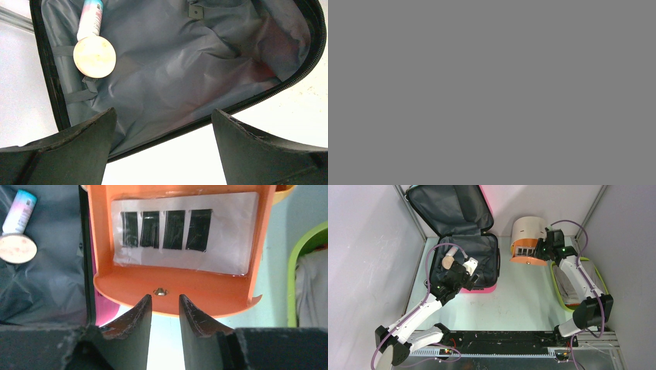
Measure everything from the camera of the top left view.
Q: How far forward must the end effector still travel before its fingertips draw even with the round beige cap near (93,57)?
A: 20.1 centimeters.
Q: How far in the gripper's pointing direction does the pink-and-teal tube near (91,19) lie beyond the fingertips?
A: 28.7 centimeters.
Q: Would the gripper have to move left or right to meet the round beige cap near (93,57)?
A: Left.
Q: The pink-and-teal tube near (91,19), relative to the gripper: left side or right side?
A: Left.
